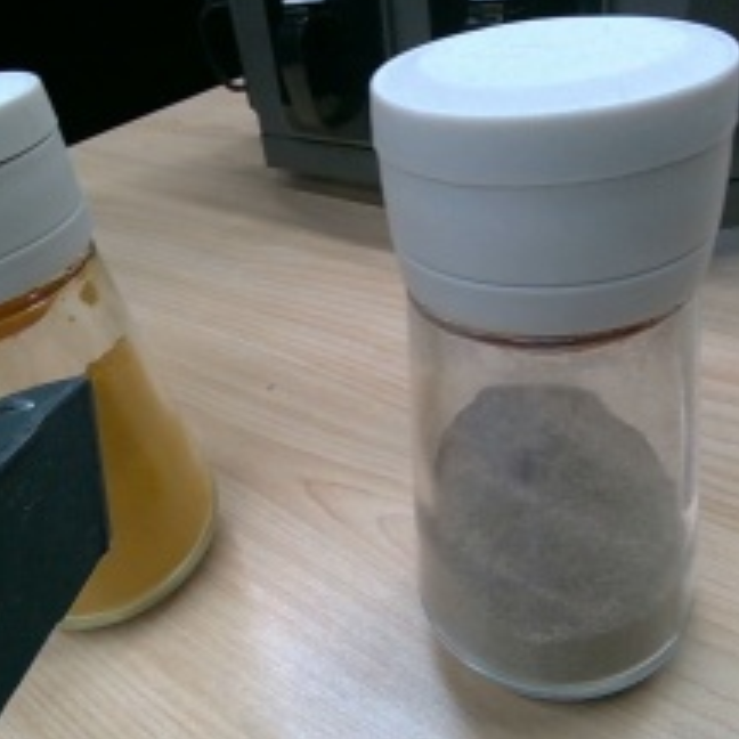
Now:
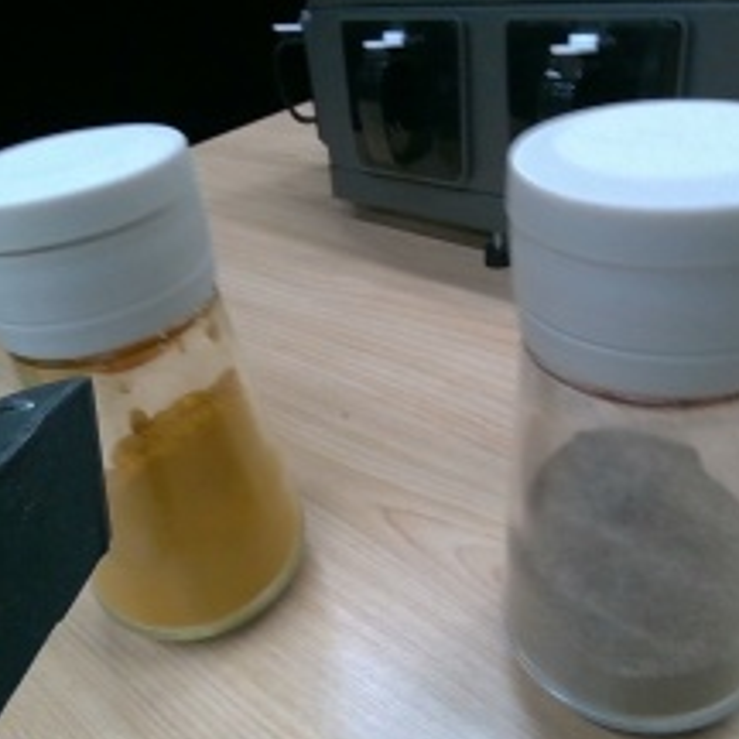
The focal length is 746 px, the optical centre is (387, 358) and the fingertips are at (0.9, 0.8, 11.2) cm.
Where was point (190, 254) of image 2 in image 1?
[53, 207]
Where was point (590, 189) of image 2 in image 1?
[446, 103]
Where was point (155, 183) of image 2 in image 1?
out of view
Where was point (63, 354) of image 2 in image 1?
out of view
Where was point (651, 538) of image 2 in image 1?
[561, 494]
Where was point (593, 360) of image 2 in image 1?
[472, 300]
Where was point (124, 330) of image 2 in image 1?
out of view
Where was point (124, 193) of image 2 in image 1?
out of view
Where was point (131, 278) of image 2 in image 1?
out of view
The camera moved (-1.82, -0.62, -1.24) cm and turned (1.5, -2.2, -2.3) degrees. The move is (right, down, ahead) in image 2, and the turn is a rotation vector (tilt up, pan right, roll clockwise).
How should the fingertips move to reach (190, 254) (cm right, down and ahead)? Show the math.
Same point in image 1: (53, 207)
Lens distortion: small
With the camera's turn undone = (53, 207) rotated by (-1.5, 2.2, 2.3) degrees = (94, 217)
Parallax in x = 94 - 190 = -96 px
Pixels from centre = 94 - 387 = -293 px
Depth = (focal length * move right - pixels from centre * move ahead) / parallax = (746 * (-1.82) - (-293) * (-1.24)) / (-96) = (-1357.72 - 363.32) / (-96) = -1721.04 / (-96) = 17.9 cm
Right of the camera = (x - centre x) * depth / focal length = (190 - 387) * 17.9 / 746 = -4.7 cm
Down from the camera = (y - centre y) * depth / focal length = (254 - 358) * 17.9 / 746 = -2.5 cm
Offset = (right, down, depth) - fingertips = (-4.7, -2.5, 17.9) - (0.9, 0.8, 11.2) = (-5.6, -3.3, 6.7) cm
Between the fingers? no
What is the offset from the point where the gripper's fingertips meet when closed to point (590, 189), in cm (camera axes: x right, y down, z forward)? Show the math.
Same point in image 1: (446, 103)
Lens distortion: small
With the camera's turn undone = (446, 103) rotated by (-1.5, 2.2, 2.3) degrees = (484, 127)
Parallax in x = 484 - 590 = -106 px
Pixels from centre = 484 - 387 = 97 px
Depth = (focal length * move right - pixels from centre * move ahead) / parallax = (746 * (-1.82) - 97 * (-1.24)) / (-106) = (-1357.72 - (-120.28)) / (-106) = -1237.44 / (-106) = 11.7 cm
Right of the camera = (x - centre x) * depth / focal length = (590 - 387) * 11.7 / 746 = 3.2 cm
Down from the camera = (y - centre y) * depth / focal length = (189 - 358) * 11.7 / 746 = -2.7 cm
Offset = (right, down, depth) - fingertips = (3.2, -2.7, 11.7) - (0.9, 0.8, 11.2) = (2.3, -3.5, 0.5) cm
Between the fingers? no
